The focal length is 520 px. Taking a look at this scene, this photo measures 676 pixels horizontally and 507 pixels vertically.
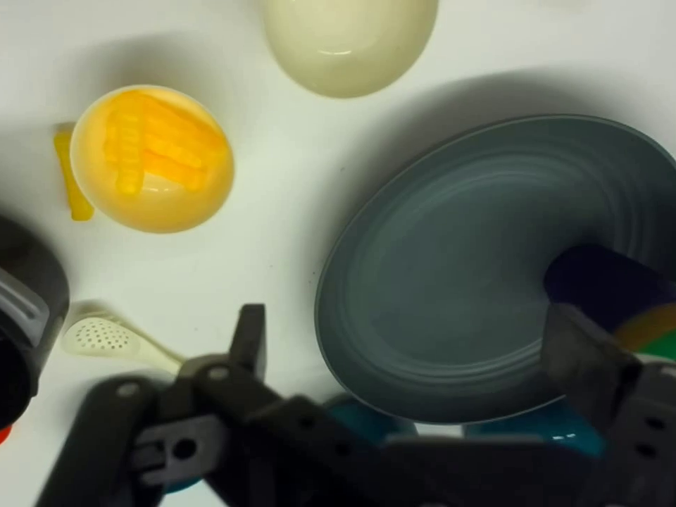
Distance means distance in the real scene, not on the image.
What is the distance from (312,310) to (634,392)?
27.6 centimetres

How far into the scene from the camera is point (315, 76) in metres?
0.273

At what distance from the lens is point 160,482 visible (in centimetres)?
10.8

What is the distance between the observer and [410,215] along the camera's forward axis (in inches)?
13.25

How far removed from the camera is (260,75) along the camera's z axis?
278 millimetres

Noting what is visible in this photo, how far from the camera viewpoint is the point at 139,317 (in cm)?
35.2

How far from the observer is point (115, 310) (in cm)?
34.5

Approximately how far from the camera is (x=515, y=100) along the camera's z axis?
310 millimetres

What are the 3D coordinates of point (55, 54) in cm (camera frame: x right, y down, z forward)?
(-14.4, -10.1, 25.4)

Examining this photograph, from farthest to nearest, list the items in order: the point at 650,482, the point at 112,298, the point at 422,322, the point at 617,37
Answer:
1. the point at 422,322
2. the point at 112,298
3. the point at 617,37
4. the point at 650,482

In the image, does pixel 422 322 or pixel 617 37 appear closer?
pixel 617 37

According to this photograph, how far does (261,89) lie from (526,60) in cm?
14.9

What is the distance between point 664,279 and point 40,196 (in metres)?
0.375

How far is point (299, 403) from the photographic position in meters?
0.098

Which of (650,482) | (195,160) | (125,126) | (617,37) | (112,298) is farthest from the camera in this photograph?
(112,298)

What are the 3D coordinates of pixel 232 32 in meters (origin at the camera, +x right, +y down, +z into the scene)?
(-0.054, -0.114, 0.264)

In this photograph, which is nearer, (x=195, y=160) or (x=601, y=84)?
(x=195, y=160)

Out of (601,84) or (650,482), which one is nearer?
(650,482)

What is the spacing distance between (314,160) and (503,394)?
246 mm

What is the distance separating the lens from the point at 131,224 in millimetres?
275

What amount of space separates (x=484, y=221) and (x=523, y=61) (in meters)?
0.101

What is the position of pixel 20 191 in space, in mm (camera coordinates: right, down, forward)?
(-185, -36, 290)

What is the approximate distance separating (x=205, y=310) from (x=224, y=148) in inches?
5.42
